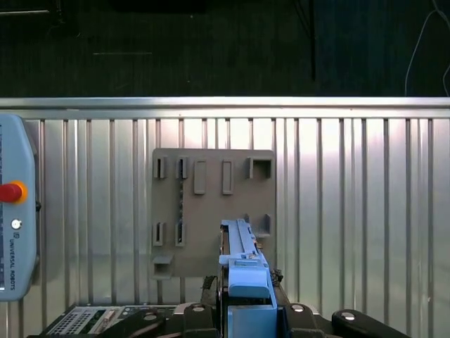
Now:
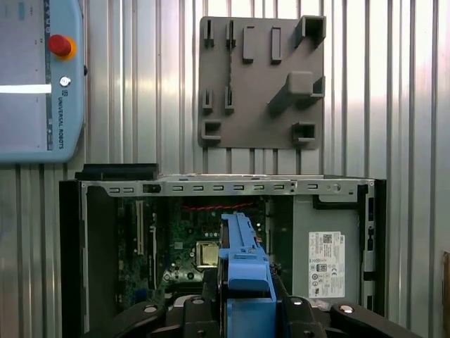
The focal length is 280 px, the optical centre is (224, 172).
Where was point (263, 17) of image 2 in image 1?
[216, 147]
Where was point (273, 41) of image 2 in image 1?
[224, 175]
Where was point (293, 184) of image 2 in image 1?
out of view
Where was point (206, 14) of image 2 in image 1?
[159, 146]
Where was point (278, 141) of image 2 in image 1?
hidden
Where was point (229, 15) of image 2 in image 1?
[182, 146]
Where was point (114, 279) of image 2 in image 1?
out of view
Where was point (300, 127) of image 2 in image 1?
hidden
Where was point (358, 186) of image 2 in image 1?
out of view
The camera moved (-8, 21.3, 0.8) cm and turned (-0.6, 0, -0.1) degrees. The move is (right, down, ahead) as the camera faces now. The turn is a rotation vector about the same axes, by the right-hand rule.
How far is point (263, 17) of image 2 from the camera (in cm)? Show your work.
Same point in image 1: (216, 147)
Lens distortion: small
With the camera's turn undone = (216, 147) rotated by (0.6, 0, 0.1) degrees = (216, 144)
Shift in y = 144 - 17 = 127 px
Pixels from centre = 144 - 172 = -28 px
Depth = (focal length * move down - pixels from centre * move ahead) / shift = (280 * 21.3 - (-28) * 0.8) / 127 = (5964 - (-22.4)) / 127 = 5986.4 / 127 = 47.1 cm
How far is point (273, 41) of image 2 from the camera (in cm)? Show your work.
Same point in image 1: (224, 175)
Lens distortion: small
With the camera's turn undone = (224, 175) rotated by (0.6, 0, 0.1) degrees = (224, 172)
Shift in y = 172 - 41 = 131 px
Pixels from centre = 172 - 172 = 0 px
Depth = (focal length * move down - pixels from centre * move ahead) / shift = (280 * 21.3 - 0 * 0.8) / 131 = (5964 - 0) / 131 = 5964 / 131 = 45.5 cm
